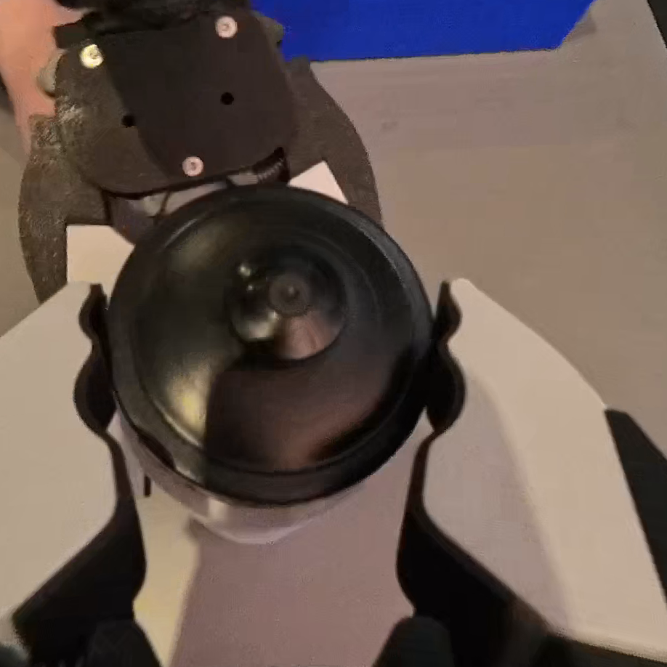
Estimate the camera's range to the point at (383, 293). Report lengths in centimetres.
It's 11.3 centimetres away.
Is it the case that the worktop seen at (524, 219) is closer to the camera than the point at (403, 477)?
no
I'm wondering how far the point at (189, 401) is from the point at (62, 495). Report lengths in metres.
0.031 metres
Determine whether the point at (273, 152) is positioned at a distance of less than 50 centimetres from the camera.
yes
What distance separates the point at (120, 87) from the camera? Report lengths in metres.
That's 0.165 metres.
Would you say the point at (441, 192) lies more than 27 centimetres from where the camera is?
yes
